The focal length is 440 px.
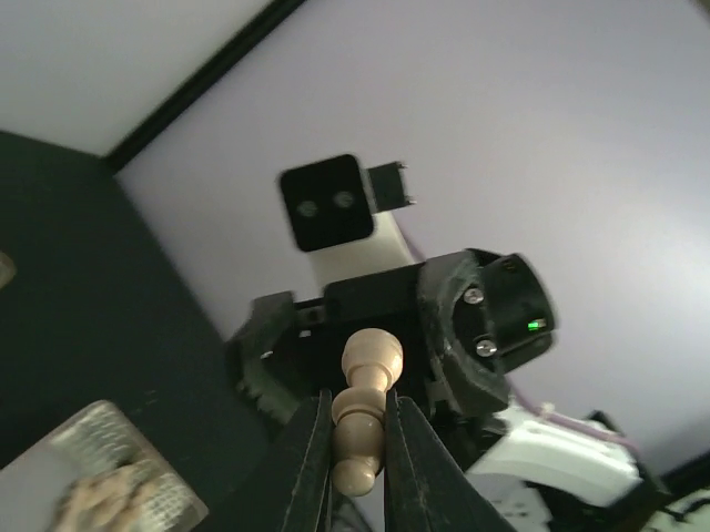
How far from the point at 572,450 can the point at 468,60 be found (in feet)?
2.074

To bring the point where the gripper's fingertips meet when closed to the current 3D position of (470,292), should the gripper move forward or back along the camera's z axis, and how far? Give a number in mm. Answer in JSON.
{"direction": "forward", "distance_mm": 80}

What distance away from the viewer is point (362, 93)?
0.774m

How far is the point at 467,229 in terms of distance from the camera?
74.8 cm

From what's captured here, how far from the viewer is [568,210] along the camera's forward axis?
2.346ft

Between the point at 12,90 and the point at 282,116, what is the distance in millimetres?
404

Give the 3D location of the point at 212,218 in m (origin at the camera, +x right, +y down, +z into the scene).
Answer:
(-0.279, -0.097, 0.841)

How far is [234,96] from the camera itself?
32.38 inches

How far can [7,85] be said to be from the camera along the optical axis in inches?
23.94

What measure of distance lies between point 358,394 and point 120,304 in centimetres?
61.9

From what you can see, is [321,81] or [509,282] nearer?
[509,282]

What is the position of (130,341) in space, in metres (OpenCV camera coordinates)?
(-0.307, 0.099, 0.586)

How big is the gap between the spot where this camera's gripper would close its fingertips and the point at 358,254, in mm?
126

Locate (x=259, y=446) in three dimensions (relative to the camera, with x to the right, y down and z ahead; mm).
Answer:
(-153, 278, 679)

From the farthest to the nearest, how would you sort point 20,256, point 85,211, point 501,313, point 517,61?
point 517,61
point 85,211
point 20,256
point 501,313

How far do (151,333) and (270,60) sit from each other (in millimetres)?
531

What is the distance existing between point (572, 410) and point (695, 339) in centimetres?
21.9

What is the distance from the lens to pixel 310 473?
62mm

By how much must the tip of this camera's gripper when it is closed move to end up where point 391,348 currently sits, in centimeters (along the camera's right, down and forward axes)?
(0.9, -1.1, 2.3)

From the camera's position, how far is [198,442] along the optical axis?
577 millimetres

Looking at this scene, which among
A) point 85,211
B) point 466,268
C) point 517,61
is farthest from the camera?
point 517,61

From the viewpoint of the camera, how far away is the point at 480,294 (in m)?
0.177

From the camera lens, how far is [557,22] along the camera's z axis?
71.0 cm

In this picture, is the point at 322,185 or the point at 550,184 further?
the point at 550,184

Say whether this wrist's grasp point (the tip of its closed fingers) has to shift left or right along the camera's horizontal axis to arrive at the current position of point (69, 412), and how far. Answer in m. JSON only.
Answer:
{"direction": "left", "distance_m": 0.303}

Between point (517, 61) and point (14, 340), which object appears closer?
point (14, 340)

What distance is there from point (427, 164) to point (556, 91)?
0.785ft
